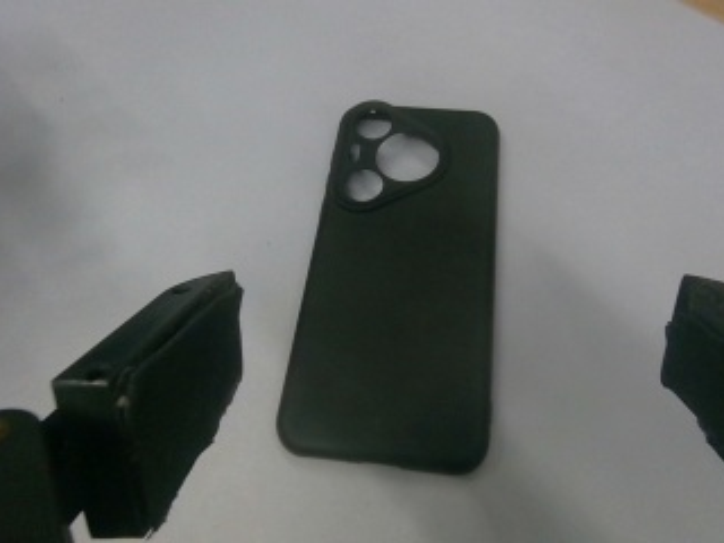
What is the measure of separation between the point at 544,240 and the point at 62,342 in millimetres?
210

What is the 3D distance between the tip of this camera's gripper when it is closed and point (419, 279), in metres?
0.09

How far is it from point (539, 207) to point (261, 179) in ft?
0.43

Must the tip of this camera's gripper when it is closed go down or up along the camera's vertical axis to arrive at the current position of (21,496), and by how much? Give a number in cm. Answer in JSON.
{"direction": "down", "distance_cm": 1.7}

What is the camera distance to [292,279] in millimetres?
217

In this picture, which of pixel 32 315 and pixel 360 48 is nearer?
pixel 32 315

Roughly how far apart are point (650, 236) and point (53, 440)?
0.22 m

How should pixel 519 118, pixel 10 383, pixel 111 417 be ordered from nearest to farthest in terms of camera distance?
pixel 111 417 < pixel 10 383 < pixel 519 118

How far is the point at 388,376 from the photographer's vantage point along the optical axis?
184mm

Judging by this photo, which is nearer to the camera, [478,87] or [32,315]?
[32,315]

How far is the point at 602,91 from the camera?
24.4 cm

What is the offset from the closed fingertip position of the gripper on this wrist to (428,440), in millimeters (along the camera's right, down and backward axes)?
(6, 53, -61)

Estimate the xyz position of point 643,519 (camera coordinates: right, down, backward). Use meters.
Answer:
(0.097, 0.085, -0.161)

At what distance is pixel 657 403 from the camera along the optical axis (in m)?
0.18

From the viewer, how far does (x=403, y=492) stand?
0.573ft

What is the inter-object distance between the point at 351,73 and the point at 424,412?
0.609 feet

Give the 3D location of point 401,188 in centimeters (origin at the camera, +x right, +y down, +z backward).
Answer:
(1.8, -3.7, -21.8)

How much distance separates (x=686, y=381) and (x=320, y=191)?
0.18 m

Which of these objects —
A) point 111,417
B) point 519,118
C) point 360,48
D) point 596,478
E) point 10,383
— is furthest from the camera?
point 360,48

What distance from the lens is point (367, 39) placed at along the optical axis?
0.28m

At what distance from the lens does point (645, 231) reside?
207 millimetres

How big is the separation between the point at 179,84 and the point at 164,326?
244mm

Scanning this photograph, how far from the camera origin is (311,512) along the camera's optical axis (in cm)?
17.6

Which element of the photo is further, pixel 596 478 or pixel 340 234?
pixel 340 234

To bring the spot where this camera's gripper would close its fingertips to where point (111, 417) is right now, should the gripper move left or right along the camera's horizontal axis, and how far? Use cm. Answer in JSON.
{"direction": "left", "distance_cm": 4.8}

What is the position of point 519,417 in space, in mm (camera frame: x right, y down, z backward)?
(59, 55, -180)

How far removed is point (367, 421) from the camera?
177 mm
